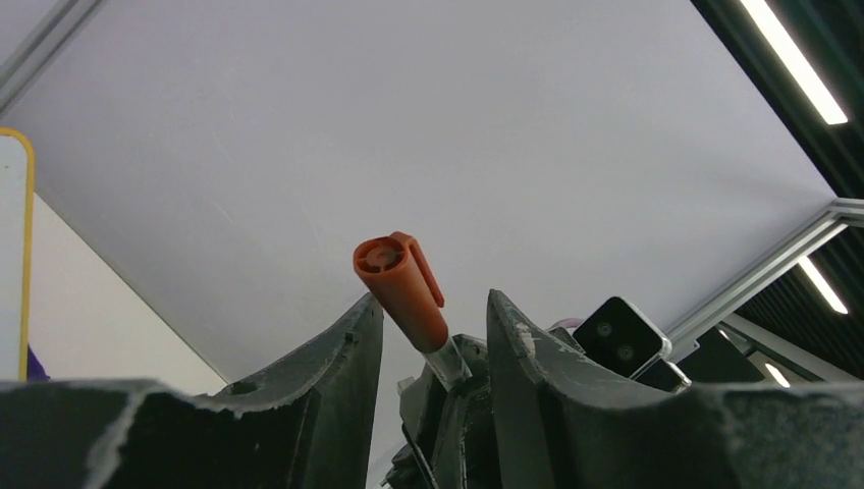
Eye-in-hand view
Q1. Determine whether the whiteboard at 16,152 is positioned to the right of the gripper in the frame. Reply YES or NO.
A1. NO

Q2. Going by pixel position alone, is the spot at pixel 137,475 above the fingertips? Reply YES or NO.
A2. NO.

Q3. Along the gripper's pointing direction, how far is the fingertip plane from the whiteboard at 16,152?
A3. The whiteboard at 16,152 is 21.2 centimetres ahead.

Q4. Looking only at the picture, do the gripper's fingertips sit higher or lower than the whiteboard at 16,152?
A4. In the picture, the gripper's fingertips appear lower than the whiteboard at 16,152.

